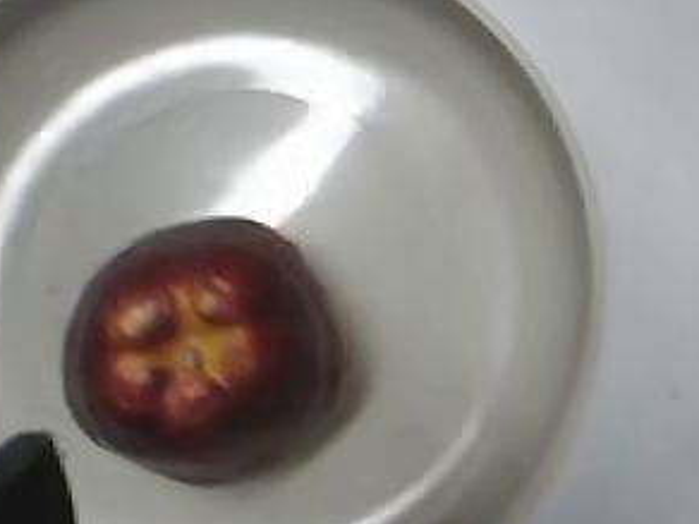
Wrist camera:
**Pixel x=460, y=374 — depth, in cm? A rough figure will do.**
33 centimetres.

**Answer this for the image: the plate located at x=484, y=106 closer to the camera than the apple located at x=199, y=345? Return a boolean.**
False

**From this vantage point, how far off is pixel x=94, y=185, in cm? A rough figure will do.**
34 centimetres.

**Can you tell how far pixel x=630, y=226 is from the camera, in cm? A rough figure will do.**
33 centimetres.

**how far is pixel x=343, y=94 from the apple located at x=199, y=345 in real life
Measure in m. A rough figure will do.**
0.09 metres.

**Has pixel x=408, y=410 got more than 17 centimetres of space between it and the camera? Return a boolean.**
True

